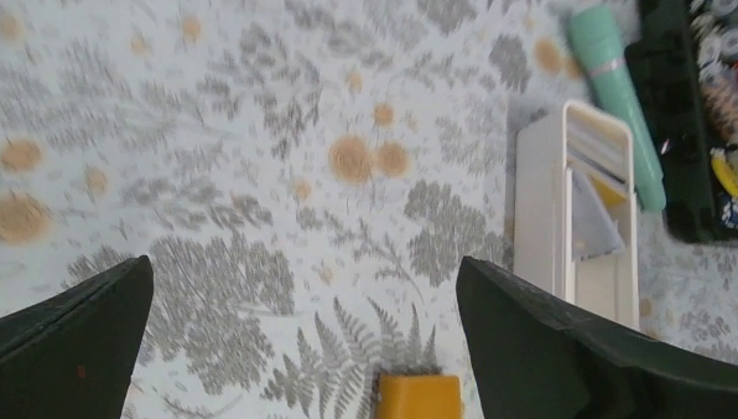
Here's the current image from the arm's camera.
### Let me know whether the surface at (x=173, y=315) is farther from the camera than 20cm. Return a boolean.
true

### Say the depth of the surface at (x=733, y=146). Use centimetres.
I'd say 64.6cm.

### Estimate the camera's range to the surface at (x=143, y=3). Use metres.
Approximately 0.355m.

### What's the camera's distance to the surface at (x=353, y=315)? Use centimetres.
Around 40.6cm.

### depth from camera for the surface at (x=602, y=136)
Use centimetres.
The camera is 52.1cm from the surface at (x=602, y=136).

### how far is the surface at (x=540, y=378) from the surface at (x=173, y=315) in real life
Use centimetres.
Looks like 28.3cm.

